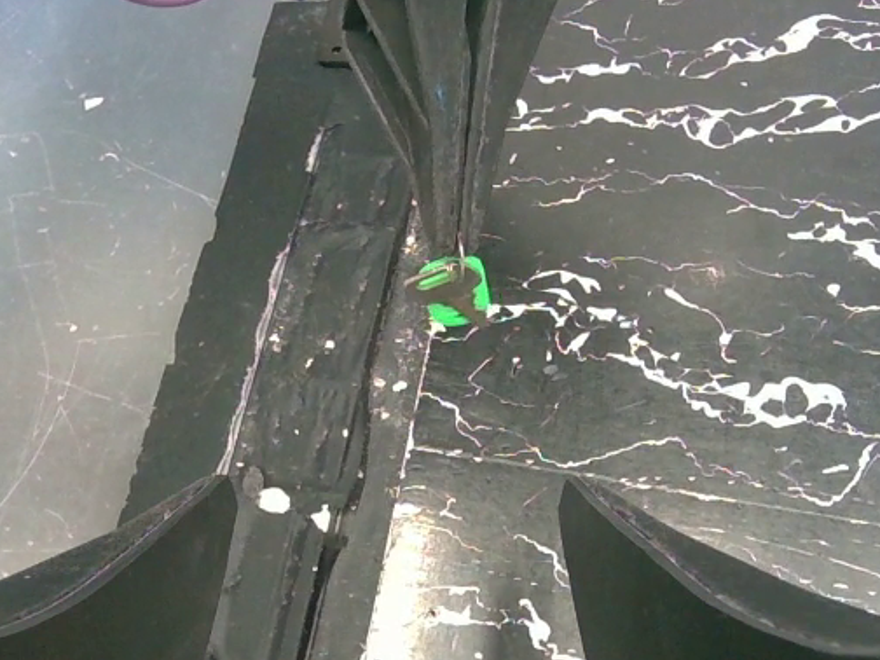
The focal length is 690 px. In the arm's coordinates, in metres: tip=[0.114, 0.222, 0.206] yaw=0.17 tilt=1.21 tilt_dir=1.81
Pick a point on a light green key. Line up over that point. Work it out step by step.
Light green key: pixel (456, 294)
Going straight down, the gripper lands at: (473, 578)
Error right in the image ≈ 0.010 m (measured parallel to the ground, though from here the point appears left of the landing spot)
Error up in the image ≈ 0.080 m
Image right, in the arm's axes = (cos(yaw), sin(yaw)) = (cos(0.17), sin(0.17)) = (0.986, 0.169)
Image up, in the arm's axes = (-sin(yaw), cos(yaw)) = (-0.169, 0.986)
Move = error right × image right + error up × image up = 0.010 × (0.986, 0.169) + 0.080 × (-0.169, 0.986) = (-0.004, 0.081) m
Target = tip + move = (0.114, 0.222) + (-0.004, 0.081) = (0.110, 0.303) m
Distance to move = √((-0.004)² + 0.081²) = 0.081 m
Lined up already (within 0.02 m)? 0.081 ≥ 0.02, so no
